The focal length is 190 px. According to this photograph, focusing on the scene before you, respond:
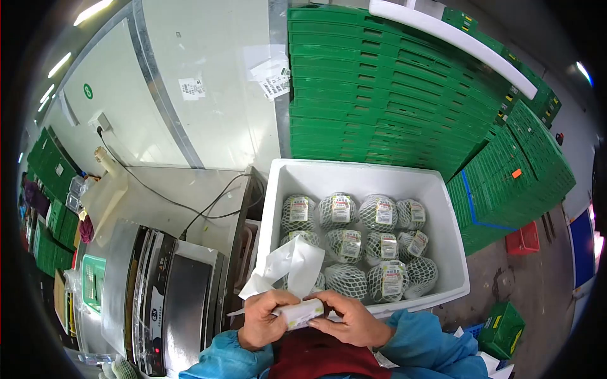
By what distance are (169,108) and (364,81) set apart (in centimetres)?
59.6

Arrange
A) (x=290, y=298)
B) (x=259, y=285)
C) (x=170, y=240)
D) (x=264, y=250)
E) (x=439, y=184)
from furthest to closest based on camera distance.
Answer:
(x=439, y=184)
(x=170, y=240)
(x=264, y=250)
(x=259, y=285)
(x=290, y=298)

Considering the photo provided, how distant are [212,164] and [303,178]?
1.390ft

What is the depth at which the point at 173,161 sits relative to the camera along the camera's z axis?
72.1 centimetres

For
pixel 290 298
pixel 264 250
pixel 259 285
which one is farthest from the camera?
pixel 264 250

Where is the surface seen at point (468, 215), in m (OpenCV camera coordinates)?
(0.916, 0.161, 0.869)

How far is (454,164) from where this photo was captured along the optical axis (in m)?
0.549

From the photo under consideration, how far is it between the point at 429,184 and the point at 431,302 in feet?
1.286

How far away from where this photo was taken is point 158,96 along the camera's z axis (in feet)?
1.384

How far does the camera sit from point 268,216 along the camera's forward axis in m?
0.439

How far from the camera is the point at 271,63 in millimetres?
371

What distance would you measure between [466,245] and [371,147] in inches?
45.91

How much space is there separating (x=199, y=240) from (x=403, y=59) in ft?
2.727

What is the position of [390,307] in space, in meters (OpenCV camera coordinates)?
(0.166, 0.257, 0.337)

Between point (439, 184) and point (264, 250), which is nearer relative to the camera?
point (264, 250)

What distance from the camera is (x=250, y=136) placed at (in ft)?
1.942

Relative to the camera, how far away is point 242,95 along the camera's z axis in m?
0.454

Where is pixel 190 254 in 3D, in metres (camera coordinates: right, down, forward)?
(-0.360, 0.193, 0.459)

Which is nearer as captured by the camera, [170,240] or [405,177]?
[170,240]

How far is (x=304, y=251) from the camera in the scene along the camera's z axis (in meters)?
0.352

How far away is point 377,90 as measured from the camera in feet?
1.295

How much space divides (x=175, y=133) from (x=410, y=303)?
0.900m

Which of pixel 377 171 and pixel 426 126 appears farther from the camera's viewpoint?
pixel 377 171
